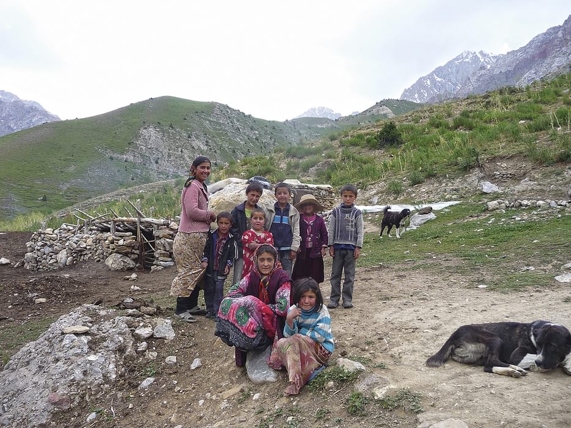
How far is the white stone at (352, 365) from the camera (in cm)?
251.8
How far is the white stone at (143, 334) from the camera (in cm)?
381.4
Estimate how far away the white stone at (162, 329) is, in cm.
392.2
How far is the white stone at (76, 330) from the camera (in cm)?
355.5
